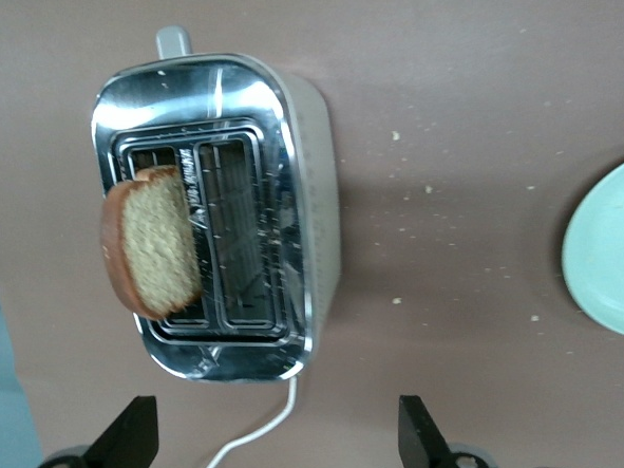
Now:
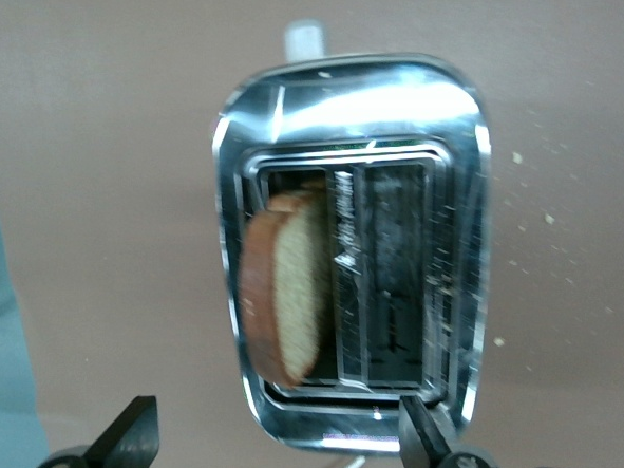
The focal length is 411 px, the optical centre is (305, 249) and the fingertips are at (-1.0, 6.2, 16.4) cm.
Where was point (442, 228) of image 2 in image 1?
[262, 190]
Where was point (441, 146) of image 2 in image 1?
[254, 125]
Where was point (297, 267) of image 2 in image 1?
[156, 225]
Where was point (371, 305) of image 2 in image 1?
[227, 257]
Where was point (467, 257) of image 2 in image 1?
[283, 213]
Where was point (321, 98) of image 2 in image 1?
[162, 91]
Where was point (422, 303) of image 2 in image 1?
[259, 252]
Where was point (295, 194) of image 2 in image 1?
[154, 168]
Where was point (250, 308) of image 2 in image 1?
[106, 253]
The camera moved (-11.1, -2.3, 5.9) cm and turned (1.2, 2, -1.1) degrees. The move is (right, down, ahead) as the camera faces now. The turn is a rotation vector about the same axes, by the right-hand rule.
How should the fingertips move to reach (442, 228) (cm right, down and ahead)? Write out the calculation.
Same point in image 1: (262, 190)
Lens distortion: small
With the camera's turn undone = (262, 190) rotated by (-1.2, -2, 1.1) degrees = (249, 198)
Disparity in x = 249 - 442 = -193 px
Pixels from centre = 249 - 305 = -56 px
Depth = (focal length · move right - pixels from centre · move ahead) / disparity = (411 · (-11.1) - (-56) · 5.9) / (-193) = (-4562.1 - (-330.4)) / (-193) = -4231.7 / (-193) = 21.9 cm
Right of the camera = (x - centre x) · depth / focal length = (442 - 305) · 21.9 / 411 = 7.3 cm
Down from the camera = (y - centre y) · depth / focal length = (228 - 249) · 21.9 / 411 = -1.1 cm
From the fingertips = (right, down, depth) - fingertips = (7.3, -1.1, 21.9) - (-1.0, 6.2, 16.4) = (8.3, -7.3, 5.5) cm
If I closed now, would that point be between the fingertips? no
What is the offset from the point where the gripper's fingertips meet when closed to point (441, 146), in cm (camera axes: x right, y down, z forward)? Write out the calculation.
Same point in image 1: (254, 125)
Lens distortion: small
With the camera's turn undone = (254, 125) rotated by (-1.2, -2, 1.1) degrees = (242, 133)
Disparity in x = 242 - 441 = -199 px
Pixels from centre = 242 - 305 = -63 px
Depth = (focal length · move right - pixels from centre · move ahead) / disparity = (411 · (-11.1) - (-63) · 5.9) / (-199) = (-4562.1 - (-371.7)) / (-199) = -4190.4 / (-199) = 21.1 cm
Right of the camera ≈ 7.1 cm
Down from the camera ≈ -5.4 cm
From the fingertips = (right, down, depth) - fingertips = (7.1, -5.4, 21.1) - (-1.0, 6.2, 16.4) = (8.1, -11.6, 4.7) cm
If I closed now, would that point be between the fingertips? no
